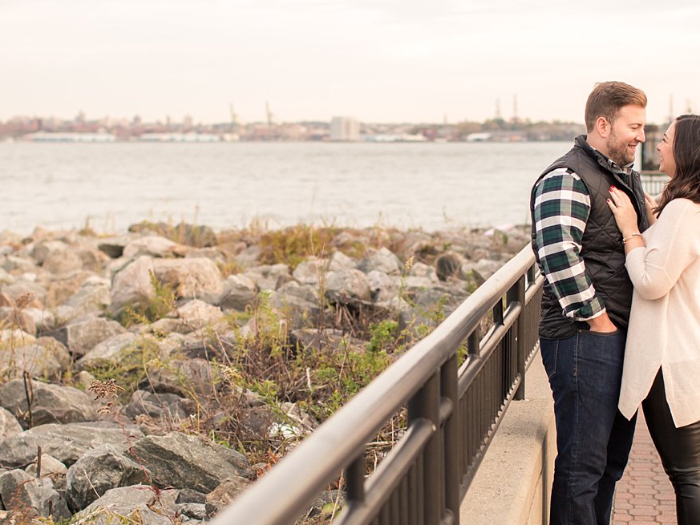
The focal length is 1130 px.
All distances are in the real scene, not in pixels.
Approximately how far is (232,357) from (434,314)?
198 cm

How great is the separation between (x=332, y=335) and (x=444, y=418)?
6760mm

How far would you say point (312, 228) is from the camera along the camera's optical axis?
20307mm

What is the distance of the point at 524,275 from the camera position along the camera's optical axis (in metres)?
5.29

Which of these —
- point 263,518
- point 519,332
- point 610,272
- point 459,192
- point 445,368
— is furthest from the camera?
point 459,192

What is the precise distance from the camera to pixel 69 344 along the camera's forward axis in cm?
1153

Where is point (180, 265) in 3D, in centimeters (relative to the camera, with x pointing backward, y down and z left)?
(-1443, 4, 215)

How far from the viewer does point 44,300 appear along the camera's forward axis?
677 inches

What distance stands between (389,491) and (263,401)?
506 centimetres

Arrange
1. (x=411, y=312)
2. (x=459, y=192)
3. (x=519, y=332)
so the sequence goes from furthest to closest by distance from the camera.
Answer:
(x=459, y=192) → (x=411, y=312) → (x=519, y=332)

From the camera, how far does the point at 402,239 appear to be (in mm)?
20959

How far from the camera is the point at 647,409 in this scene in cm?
442

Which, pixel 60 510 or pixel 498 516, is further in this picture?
pixel 60 510

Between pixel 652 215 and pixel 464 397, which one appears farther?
pixel 652 215

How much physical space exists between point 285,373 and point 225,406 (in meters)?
0.81

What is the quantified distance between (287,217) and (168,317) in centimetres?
3141

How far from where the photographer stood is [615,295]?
14.3ft

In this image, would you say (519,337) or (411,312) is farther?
(411,312)

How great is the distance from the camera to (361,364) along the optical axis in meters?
7.69

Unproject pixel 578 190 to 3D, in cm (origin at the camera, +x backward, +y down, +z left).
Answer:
(-419, -27, -85)

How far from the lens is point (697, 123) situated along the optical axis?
427cm

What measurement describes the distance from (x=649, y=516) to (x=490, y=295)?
2.66 m

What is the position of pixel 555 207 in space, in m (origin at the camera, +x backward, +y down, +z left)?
(-4.18, -0.20, -0.76)
